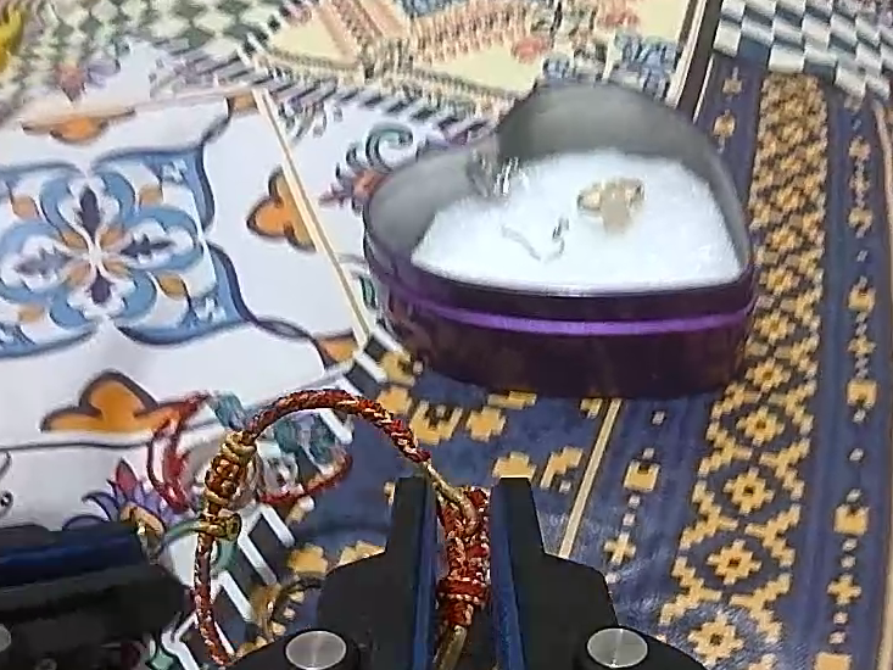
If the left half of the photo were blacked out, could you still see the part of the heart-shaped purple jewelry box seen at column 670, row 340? yes
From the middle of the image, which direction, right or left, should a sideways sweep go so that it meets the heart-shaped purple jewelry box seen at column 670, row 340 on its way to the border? right
